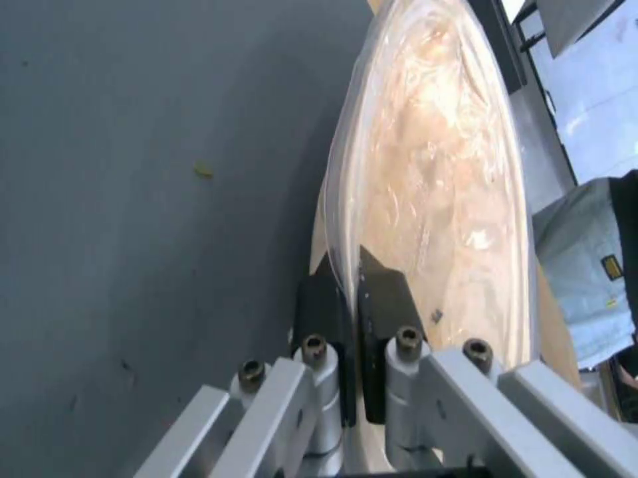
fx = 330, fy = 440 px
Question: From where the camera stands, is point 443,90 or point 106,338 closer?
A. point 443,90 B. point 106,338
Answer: B

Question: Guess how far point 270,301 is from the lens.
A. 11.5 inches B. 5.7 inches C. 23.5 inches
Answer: B

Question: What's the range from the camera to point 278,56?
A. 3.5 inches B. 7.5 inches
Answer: B

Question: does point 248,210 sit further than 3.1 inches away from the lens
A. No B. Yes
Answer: B

